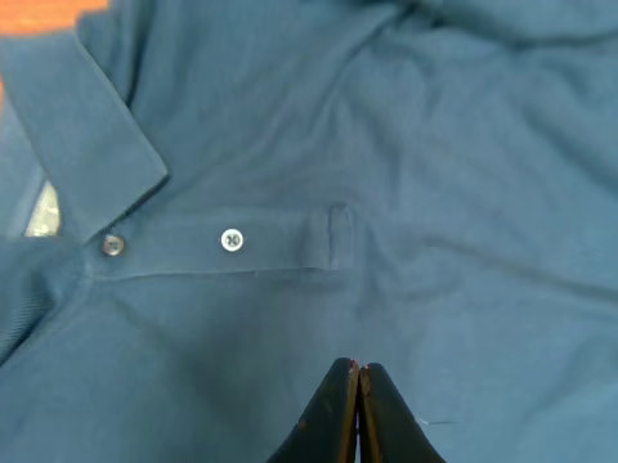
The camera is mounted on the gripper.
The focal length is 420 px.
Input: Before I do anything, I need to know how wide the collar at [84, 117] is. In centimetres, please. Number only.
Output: 5.4
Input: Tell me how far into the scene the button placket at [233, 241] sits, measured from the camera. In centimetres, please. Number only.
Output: 23.5
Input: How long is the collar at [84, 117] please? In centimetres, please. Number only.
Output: 11.8
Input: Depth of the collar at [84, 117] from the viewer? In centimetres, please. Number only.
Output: 23.2
